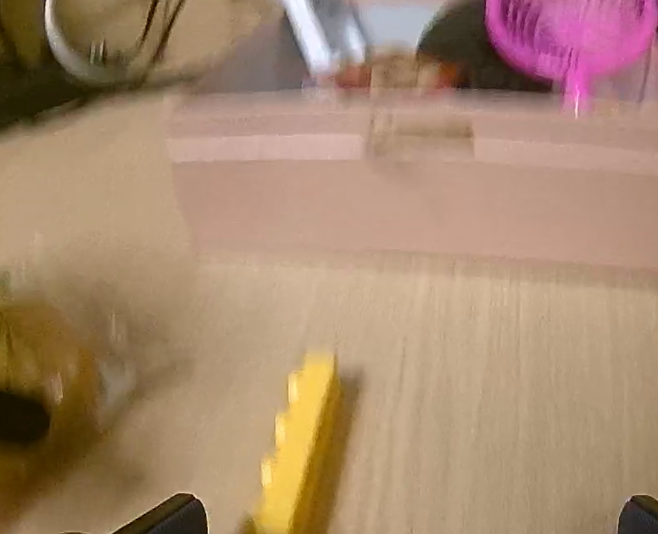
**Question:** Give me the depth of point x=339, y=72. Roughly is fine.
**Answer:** In camera coordinates, point x=339, y=72 has a depth of 284 millimeters.

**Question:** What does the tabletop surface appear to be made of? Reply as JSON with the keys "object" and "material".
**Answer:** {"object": "tabletop", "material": "wood or wood-look laminate"}

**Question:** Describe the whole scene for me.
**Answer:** A slightly blurry view shows a light wood-grain surface with a yellow toy brick near the bottom and the dark tips of a gripper at the lower edge. Behind it is a pale pink box or tray holding several items, including something bright pink with a slatted round top. Dark cables are at the upper left, and a blurry, shiny brownish object is at the left edge.

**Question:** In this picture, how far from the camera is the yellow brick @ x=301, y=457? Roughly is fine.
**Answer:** Looking through the camera, the yellow brick @ x=301, y=457 is about 165 millimeters away.

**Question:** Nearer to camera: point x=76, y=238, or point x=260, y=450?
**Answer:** In the depth comparison of point x=76, y=238 and point x=260, y=450, the closer one is point x=260, y=450.

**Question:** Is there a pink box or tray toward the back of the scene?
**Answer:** Yes, a pale pink box or tray sits toward the back.

